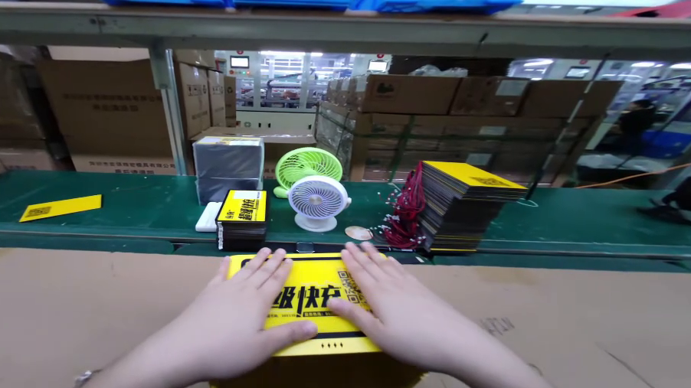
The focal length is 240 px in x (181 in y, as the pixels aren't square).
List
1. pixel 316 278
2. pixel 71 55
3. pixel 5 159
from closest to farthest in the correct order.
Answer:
pixel 316 278
pixel 71 55
pixel 5 159

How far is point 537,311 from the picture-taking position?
2.001ft

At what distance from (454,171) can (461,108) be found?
24.35 inches

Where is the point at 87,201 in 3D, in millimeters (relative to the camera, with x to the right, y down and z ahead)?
(-836, 54, 615)

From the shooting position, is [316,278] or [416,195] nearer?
[316,278]

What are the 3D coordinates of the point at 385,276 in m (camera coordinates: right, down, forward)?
(0.040, 0.127, 0.340)

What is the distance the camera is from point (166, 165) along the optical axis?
36.19 inches

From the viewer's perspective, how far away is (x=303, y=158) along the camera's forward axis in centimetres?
76.8

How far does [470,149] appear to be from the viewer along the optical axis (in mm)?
1259

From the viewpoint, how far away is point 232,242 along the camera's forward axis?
550mm

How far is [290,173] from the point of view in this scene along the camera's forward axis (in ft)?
2.58

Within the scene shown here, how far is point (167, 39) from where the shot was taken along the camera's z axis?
0.52 metres

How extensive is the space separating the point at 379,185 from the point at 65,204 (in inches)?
45.10

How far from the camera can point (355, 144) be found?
42.33 inches

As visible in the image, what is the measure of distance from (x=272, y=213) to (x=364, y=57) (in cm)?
375.4

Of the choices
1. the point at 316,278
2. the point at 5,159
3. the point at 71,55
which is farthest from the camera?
the point at 5,159

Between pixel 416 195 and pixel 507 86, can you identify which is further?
pixel 507 86

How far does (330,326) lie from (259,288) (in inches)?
3.40

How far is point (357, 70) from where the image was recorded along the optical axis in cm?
333.0

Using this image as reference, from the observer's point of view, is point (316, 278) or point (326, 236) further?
point (326, 236)

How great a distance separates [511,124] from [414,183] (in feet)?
2.62

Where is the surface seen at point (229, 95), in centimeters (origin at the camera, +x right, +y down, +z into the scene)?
(-82.8, -95.7, 150.7)

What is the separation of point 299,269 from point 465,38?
2.208 ft
